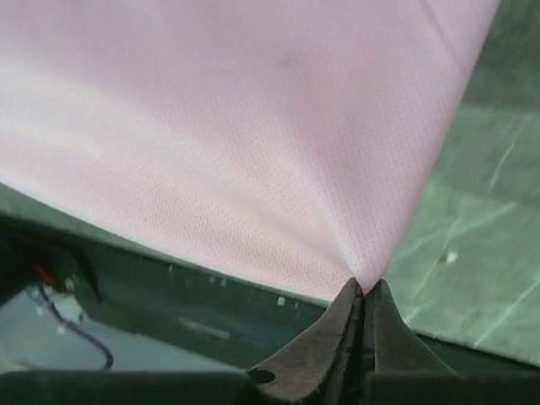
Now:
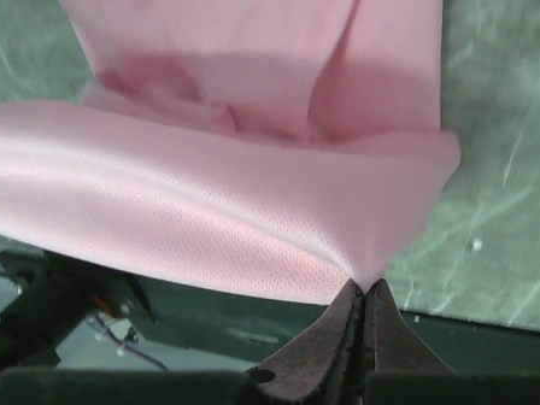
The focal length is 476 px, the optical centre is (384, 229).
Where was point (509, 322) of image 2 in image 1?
[475, 344]
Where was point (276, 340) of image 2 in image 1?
[228, 335]
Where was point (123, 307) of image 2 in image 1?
[67, 282]
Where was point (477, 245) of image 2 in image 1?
[452, 258]
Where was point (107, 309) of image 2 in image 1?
[51, 281]
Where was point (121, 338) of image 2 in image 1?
[63, 315]
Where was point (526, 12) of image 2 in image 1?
[533, 8]
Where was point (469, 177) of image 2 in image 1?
[451, 184]
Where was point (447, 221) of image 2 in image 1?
[423, 228]
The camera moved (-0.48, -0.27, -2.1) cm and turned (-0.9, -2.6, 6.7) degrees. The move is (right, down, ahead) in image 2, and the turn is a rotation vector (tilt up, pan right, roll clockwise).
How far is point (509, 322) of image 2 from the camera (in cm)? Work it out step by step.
Match in image 1: (475, 344)
Lens distortion: small
Corrected for the turn = (475, 344) rotated by (0.9, 2.6, -6.7) degrees = (510, 325)
Shift in y = 325 - 322 = 3 px, too small to triangulate
Depth by eye ≈ 32.4 cm
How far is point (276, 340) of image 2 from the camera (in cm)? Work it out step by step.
Match in image 1: (228, 335)
Lens distortion: small
Corrected for the turn = (228, 335) rotated by (0.9, 2.6, -6.7) degrees = (265, 342)
Shift in x = 265 - 276 = -11 px
Pixels from centre = 265 - 384 = -119 px
Depth = (focal length * move right - pixels from centre * move ahead) / shift = (476 * (-0.48) - (-119) * (-2.1)) / (-11) = (-228.48 - 249.9) / (-11) = -478.38 / (-11) = 43.5 cm
